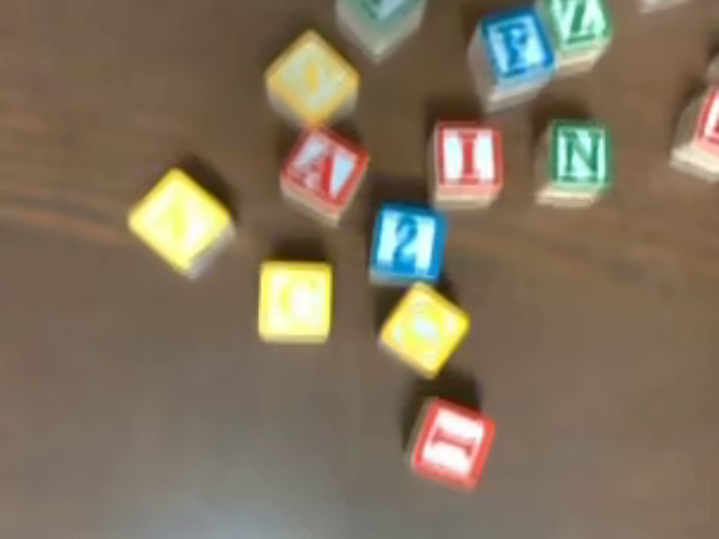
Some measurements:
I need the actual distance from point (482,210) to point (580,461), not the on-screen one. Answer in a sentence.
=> Measured in 3D, the distance from point (482,210) to point (580,461) is 0.133 meters.
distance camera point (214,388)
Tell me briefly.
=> Judging by eye, point (214,388) is 0.359 meters from the camera.
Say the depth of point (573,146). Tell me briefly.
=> The camera is separated from point (573,146) by 0.350 meters.
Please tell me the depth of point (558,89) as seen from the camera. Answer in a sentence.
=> Seen from the camera, point (558,89) lies at a depth of 0.386 meters.
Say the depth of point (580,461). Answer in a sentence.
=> From where the picture was taken, point (580,461) is about 0.363 meters away.
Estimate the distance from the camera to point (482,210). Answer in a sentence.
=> The distance from the camera to point (482,210) comes out to 0.376 meters.
